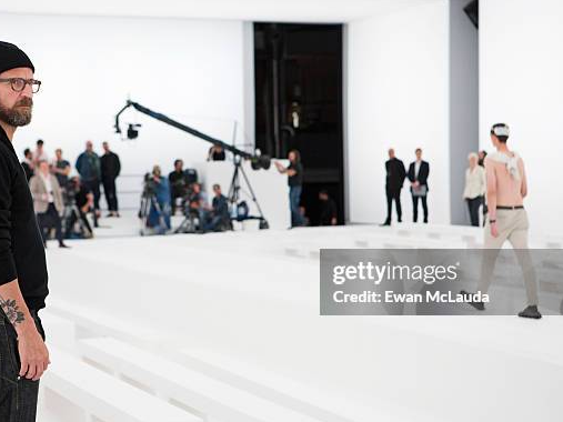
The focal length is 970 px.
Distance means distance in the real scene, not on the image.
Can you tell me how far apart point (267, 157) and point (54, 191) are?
5.42m

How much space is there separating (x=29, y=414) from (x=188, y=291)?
20.8 ft

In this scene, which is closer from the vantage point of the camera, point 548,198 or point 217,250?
point 217,250

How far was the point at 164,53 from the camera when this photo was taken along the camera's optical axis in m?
21.4

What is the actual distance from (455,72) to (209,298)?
484 inches

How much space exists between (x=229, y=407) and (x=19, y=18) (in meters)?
17.5

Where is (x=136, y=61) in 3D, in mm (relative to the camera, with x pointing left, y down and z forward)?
(3199, -3285, 21228)

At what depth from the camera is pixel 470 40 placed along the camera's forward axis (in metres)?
19.6

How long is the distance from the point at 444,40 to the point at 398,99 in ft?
6.64

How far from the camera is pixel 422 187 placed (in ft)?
60.2

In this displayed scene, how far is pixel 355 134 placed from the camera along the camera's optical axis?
2281cm

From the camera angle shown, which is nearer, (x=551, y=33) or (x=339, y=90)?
(x=551, y=33)

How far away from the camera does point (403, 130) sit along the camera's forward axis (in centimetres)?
2103

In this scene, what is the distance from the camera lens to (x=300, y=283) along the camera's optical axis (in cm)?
882

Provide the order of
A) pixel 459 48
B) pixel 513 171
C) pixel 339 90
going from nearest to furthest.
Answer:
pixel 513 171 < pixel 459 48 < pixel 339 90

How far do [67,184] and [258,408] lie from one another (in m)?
11.9

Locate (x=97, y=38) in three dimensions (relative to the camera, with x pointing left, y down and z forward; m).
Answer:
(3.99, -3.74, 20.88)

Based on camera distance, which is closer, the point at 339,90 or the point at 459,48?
the point at 459,48

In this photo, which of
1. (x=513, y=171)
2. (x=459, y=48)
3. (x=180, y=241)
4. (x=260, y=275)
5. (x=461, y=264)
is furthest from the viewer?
(x=459, y=48)

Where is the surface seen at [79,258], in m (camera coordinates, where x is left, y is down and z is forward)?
(2.41, 0.56, 11.51)

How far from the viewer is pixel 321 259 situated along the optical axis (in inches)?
501

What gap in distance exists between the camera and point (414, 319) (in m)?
6.89

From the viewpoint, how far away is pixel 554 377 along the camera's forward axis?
526 cm
